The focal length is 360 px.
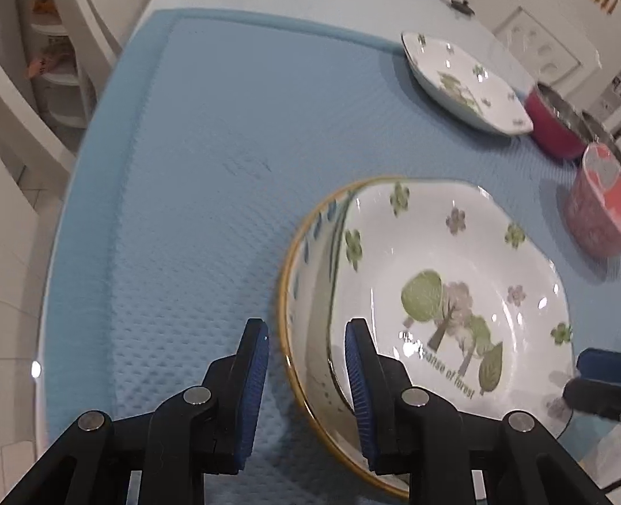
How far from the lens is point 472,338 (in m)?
0.17

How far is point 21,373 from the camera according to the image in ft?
0.67

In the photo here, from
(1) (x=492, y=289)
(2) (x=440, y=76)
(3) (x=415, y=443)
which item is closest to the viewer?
(3) (x=415, y=443)

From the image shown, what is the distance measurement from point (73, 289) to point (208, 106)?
0.17m

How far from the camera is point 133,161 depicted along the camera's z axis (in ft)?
0.66

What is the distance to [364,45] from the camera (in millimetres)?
366

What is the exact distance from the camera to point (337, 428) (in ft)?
0.44

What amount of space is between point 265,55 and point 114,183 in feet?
0.65

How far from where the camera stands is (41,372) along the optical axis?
0.13 meters

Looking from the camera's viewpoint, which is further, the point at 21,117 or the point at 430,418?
the point at 21,117

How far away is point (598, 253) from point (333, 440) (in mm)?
368

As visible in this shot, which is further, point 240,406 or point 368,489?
point 368,489

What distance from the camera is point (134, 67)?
241mm

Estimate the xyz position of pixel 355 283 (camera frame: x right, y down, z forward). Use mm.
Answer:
(21, 14, 163)

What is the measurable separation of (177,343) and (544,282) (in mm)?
209

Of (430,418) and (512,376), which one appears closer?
(430,418)

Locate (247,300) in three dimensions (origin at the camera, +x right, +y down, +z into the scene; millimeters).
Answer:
(-33, 25, 183)

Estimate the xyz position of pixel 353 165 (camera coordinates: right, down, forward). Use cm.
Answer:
(3.3, -6.5, 25.7)

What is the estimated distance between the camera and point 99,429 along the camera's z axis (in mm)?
62

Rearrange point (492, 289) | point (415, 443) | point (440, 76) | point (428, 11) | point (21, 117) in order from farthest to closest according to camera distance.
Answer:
point (428, 11), point (440, 76), point (21, 117), point (492, 289), point (415, 443)

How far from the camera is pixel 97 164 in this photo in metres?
0.19

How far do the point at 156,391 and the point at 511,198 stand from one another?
0.34m

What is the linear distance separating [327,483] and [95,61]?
1.560 ft
